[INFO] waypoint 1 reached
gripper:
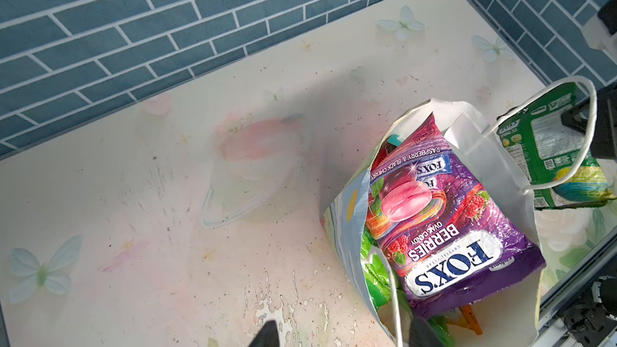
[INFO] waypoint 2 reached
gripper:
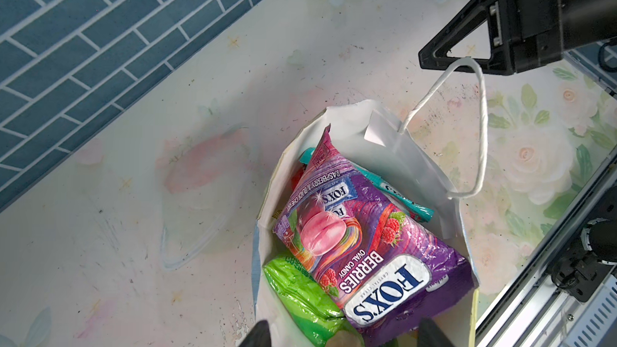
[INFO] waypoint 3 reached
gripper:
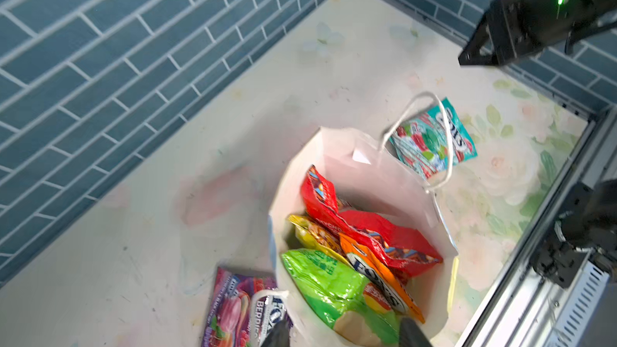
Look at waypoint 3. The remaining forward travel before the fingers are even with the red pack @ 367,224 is twenty-two centimetres.
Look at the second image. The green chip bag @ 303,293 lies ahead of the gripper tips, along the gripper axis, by twelve centimetres.
